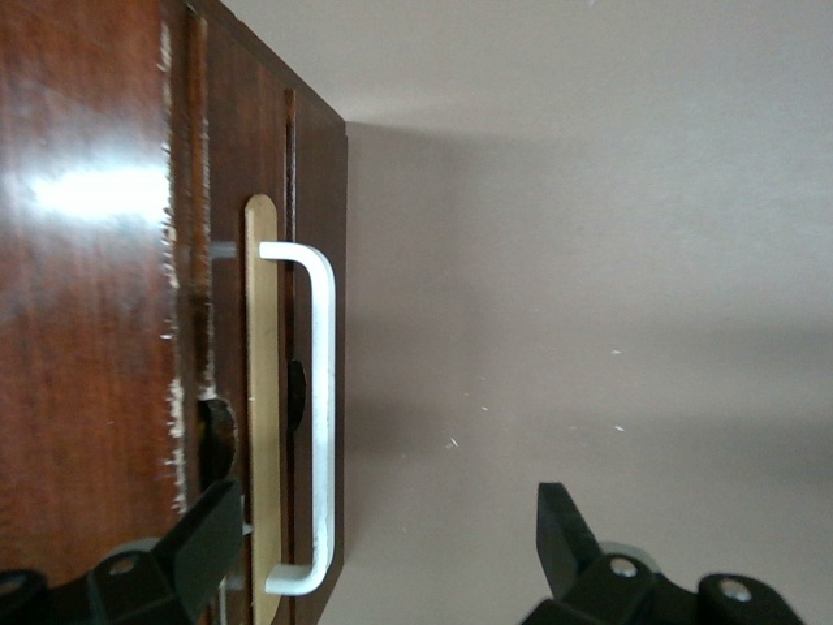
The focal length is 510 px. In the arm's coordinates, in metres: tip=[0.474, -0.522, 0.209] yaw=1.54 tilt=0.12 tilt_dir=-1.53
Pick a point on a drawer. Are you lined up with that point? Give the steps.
Drawer: pixel (260, 392)
Where the gripper would land: (441, 373)
Offset right in the image ≈ -0.069 m
Offset up in the image ≈ 0.024 m, ignoring height (the point only appears below the landing spot because of the viewpoint)
Image right, in the arm's axes = (cos(yaw), sin(yaw)) = (cos(1.54), sin(1.54)) = (0.031, 1.000)
Image up, in the arm's axes = (-sin(yaw), cos(yaw)) = (-1.000, 0.031)
Move = offset right × image right + offset up × image up = -0.069 × (0.031, 1.000) + 0.024 × (-1.000, 0.031) = (-0.026, -0.068) m
New position = tip + move = (0.474, -0.522) + (-0.026, -0.068) = (0.448, -0.590) m
Distance to move = √((-0.026)² + (-0.068)²) = 0.073 m
Lined up (within 0.02 m)? 0.073 ≥ 0.02, so no
